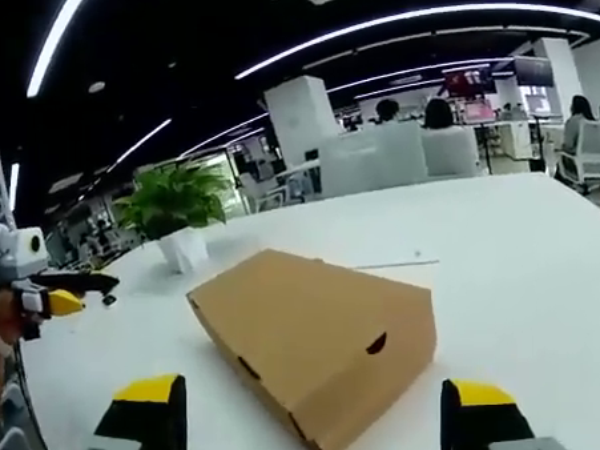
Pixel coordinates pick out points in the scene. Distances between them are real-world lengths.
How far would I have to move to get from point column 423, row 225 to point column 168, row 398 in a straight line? 62.3 centimetres
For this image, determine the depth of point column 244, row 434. 22.5 centimetres
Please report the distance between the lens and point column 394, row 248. 53.7 centimetres
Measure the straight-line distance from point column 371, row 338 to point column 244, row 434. 17.5 centimetres
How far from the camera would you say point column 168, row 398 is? 7.6 centimetres
